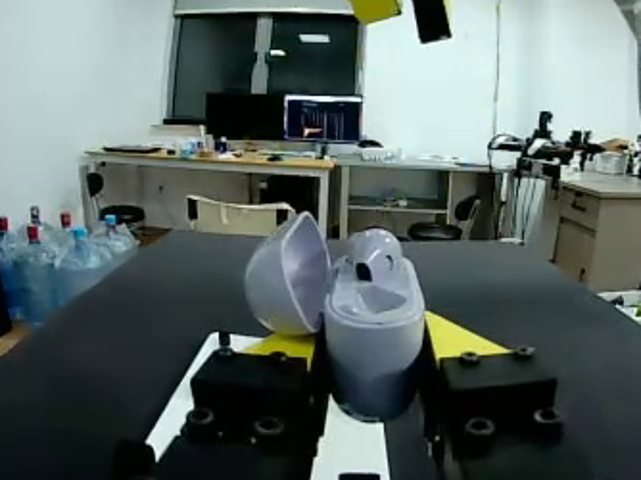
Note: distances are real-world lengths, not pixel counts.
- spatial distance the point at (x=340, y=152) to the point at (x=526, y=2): 189 cm
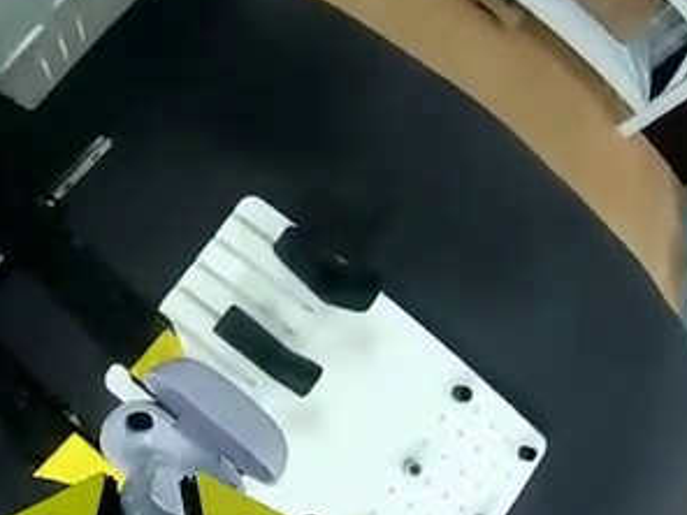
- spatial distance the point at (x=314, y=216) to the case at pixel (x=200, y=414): 22 cm
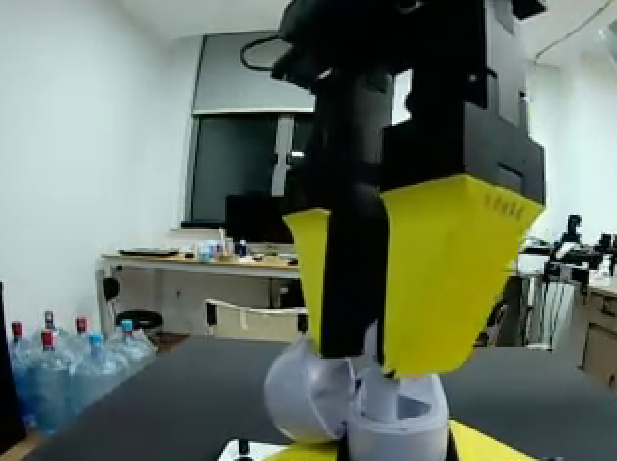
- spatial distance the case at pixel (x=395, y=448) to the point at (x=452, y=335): 3 cm
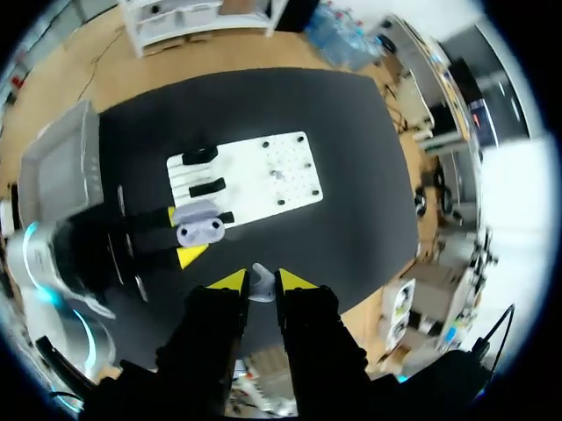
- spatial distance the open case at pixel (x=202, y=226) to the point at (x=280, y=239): 22 cm
